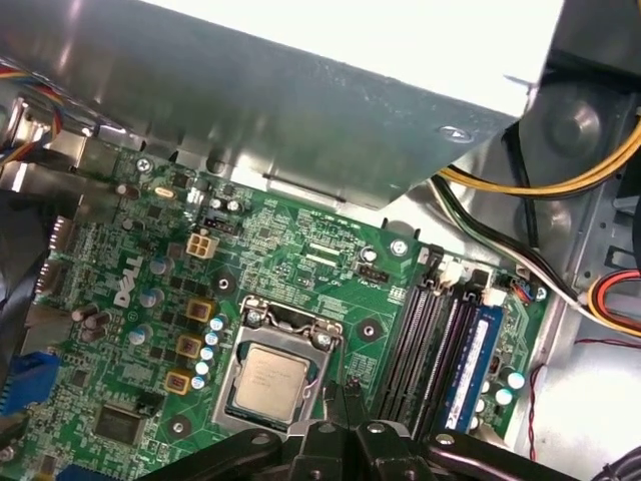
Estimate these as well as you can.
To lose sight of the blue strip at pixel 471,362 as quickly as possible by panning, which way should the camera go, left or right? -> left
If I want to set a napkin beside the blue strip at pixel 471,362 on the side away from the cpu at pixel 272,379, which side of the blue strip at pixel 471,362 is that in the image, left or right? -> right
